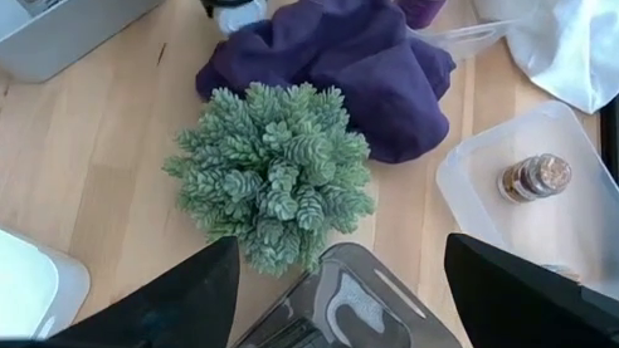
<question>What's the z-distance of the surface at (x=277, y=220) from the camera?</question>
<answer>It's 27.6 centimetres away.</answer>
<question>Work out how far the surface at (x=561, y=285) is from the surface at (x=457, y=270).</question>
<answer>About 2.7 centimetres apart.</answer>
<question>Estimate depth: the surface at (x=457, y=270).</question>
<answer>10.0 centimetres.</answer>
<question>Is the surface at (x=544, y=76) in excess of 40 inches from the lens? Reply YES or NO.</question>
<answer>NO</answer>
